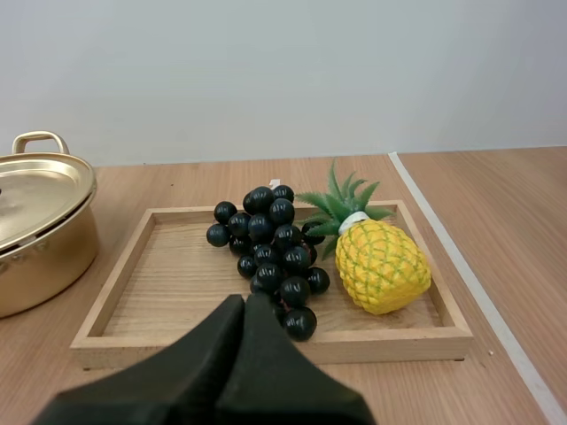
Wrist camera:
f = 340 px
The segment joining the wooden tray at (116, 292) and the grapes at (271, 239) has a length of 13.0 cm.
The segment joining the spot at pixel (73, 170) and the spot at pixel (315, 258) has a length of 24.3 cm.
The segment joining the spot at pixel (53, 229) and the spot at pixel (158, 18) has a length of 26.2 cm.
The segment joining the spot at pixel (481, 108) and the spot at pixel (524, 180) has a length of 10.8 cm.
